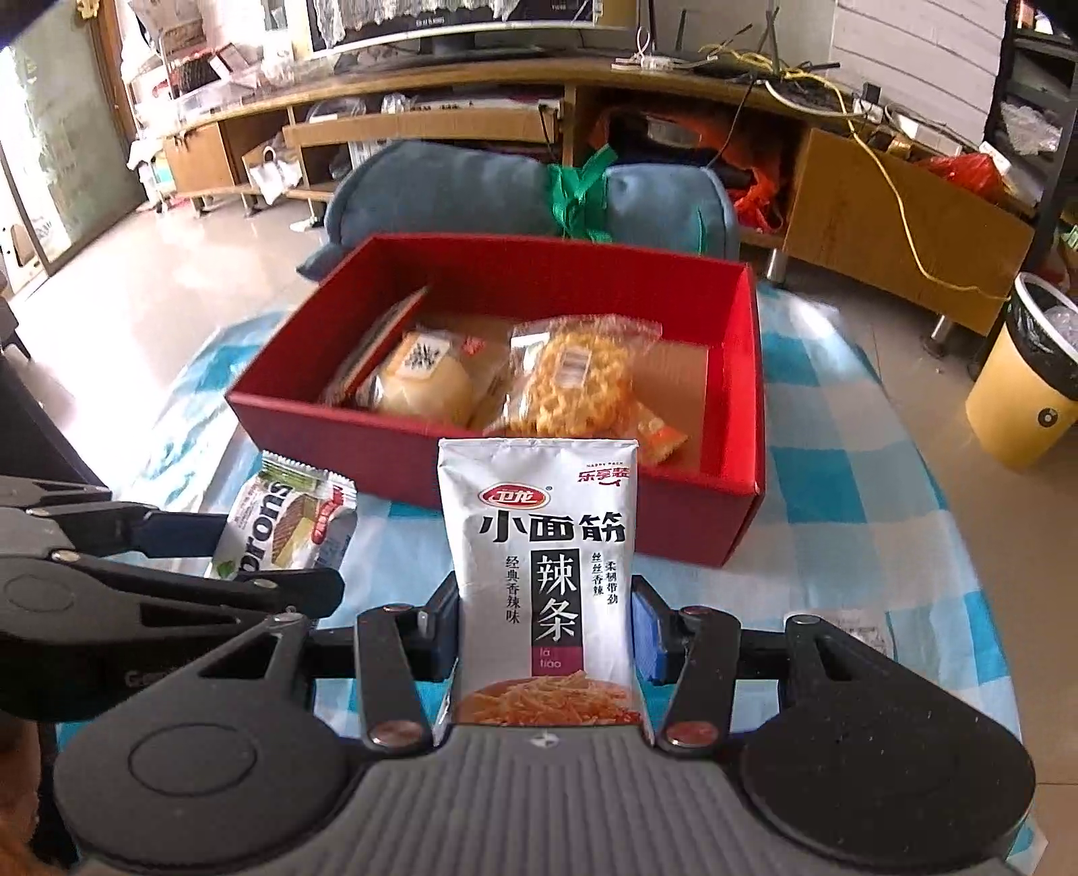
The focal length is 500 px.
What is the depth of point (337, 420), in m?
0.225
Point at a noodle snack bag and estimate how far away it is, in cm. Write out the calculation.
Location: (540, 515)
Opposite edges: (458, 583), (630, 580)
Size in the image = √((630 − 458)² + (583 − 580)²) = 172 px
True size ≈ 4.5 cm
Distance = focal length × true size ÷ size in the image = 500 × 4.5 ÷ 172 = 13.1 cm
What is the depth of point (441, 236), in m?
0.329
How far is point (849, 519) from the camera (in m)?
0.249
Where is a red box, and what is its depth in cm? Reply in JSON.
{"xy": [698, 500], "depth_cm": 19.8}
